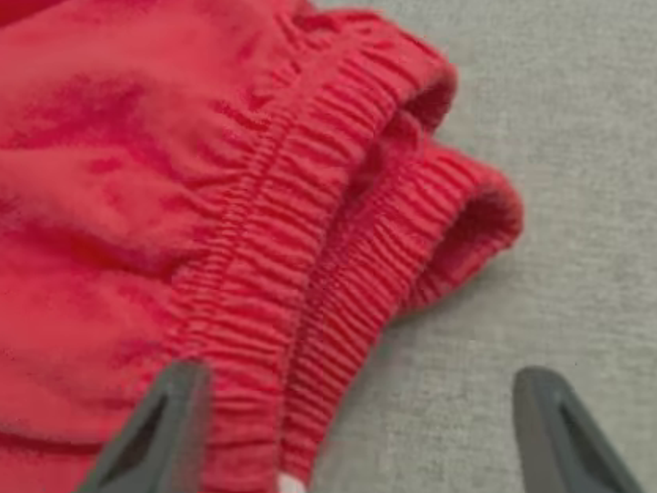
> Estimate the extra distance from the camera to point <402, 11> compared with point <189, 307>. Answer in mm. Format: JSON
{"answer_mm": 122}
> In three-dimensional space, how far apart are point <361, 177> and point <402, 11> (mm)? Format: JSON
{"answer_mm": 125}
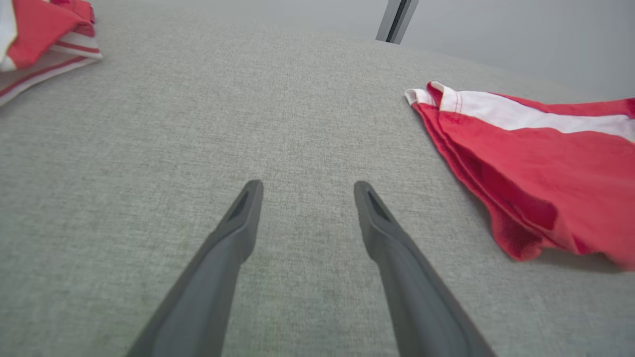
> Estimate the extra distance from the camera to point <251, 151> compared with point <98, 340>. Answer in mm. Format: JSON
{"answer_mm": 63}
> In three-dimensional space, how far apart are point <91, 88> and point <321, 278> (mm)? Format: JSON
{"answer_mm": 198}
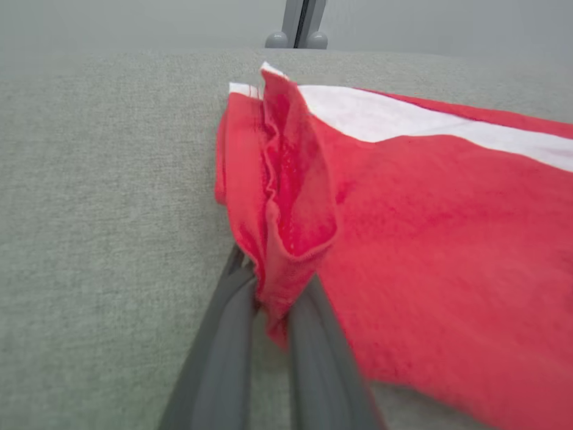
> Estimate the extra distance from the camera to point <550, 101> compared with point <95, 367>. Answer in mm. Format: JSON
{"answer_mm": 163}
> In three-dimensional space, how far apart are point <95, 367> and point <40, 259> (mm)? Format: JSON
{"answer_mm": 47}
